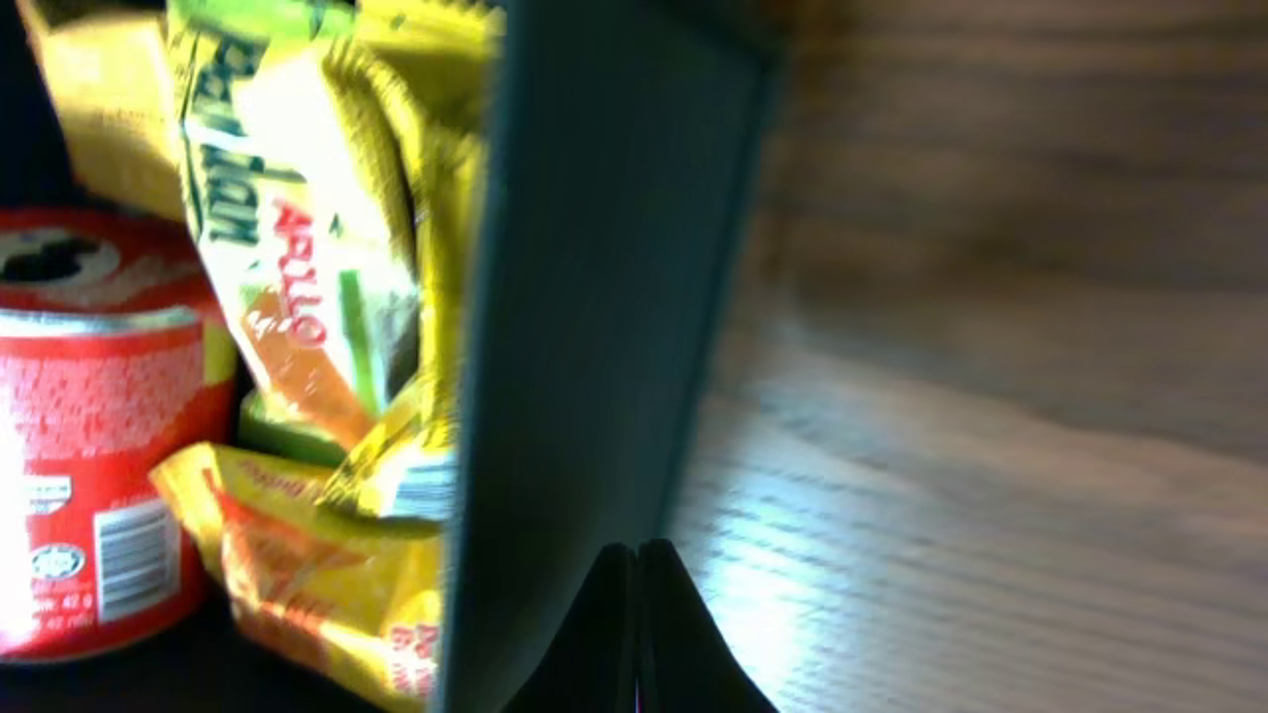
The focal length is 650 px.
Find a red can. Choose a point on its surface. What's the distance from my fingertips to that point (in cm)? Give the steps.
Where the fingertips would meet: at (626, 589), depth ~ 9.5 cm
Red can: at (115, 347), depth ~ 13.1 cm
Ahead = object depth - fingertip depth = 13.1 - 9.5 = 3.6 cm
Right of the fingertips ~ -10.5 cm
Down from the fingertips ~ -3.6 cm
Straight-line distance = sqrt(ahead**2 + right**2 + down**2) = sqrt(3.6**2 + (-10.5)**2 + (-3.6)**2) = 11.7 cm
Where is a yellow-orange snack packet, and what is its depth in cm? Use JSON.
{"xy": [327, 577], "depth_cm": 14.0}
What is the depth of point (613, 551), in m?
0.089
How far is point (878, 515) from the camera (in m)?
0.130
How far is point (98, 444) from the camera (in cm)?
13.6
